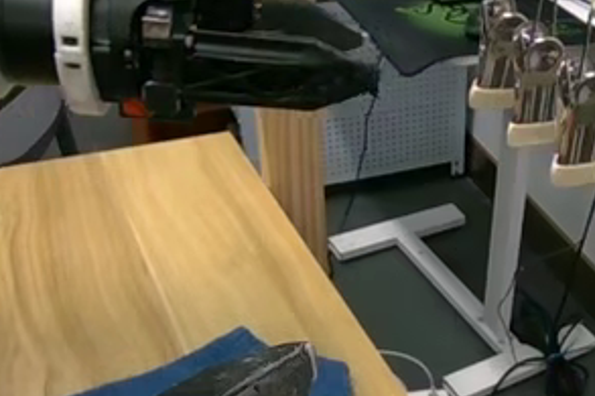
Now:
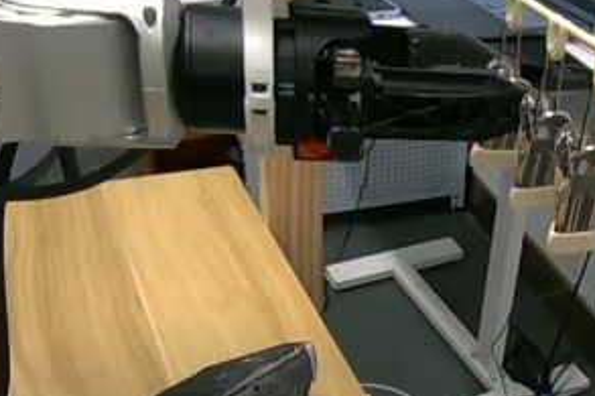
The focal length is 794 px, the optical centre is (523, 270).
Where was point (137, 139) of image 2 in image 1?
moved
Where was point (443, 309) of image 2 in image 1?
[448, 275]
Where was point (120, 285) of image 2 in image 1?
[125, 252]
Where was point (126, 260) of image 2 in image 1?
[130, 228]
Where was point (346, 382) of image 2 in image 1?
[356, 337]
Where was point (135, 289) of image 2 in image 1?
[140, 255]
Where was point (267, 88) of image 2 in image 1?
moved
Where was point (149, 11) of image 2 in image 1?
moved
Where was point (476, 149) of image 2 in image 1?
[475, 92]
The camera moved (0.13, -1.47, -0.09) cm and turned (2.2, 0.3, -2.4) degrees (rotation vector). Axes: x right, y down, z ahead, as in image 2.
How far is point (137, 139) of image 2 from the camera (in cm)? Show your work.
Match in image 1: it moved, so can't triangulate
Depth by eye ≈ 30.1 cm
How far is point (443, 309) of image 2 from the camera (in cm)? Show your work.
Match in image 1: (448, 275)
Lens distortion: small
With the camera's turn undone = (448, 275) rotated by (-2.2, -0.3, 2.4) degrees = (443, 302)
Parallax in y = 302 - 309 = -7 px, too small to triangulate
Depth by eye ≈ 145.1 cm
